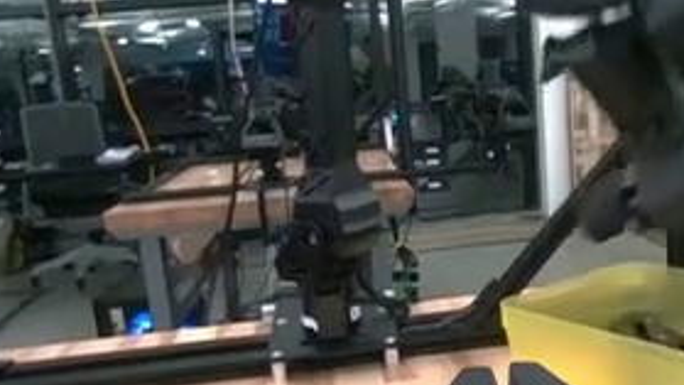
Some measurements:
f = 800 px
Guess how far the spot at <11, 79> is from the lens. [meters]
4.92 m
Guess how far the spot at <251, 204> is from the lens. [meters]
2.04 m
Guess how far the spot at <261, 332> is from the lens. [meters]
0.86 m
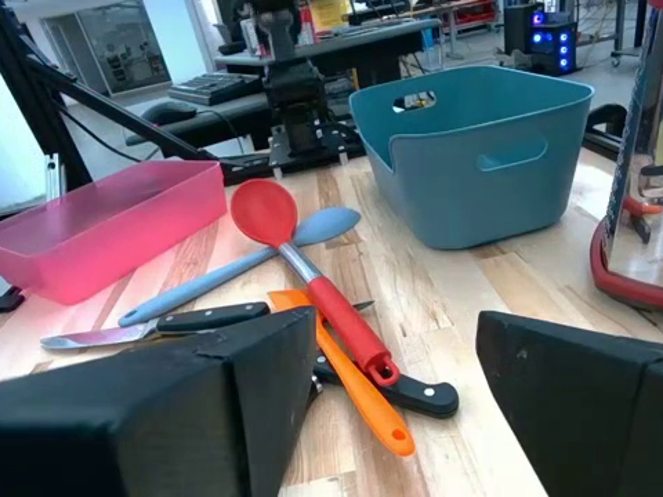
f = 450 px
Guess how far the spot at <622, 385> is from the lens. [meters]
0.06 m
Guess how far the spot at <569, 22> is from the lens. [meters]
3.47 m
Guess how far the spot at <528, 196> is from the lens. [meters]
0.39 m
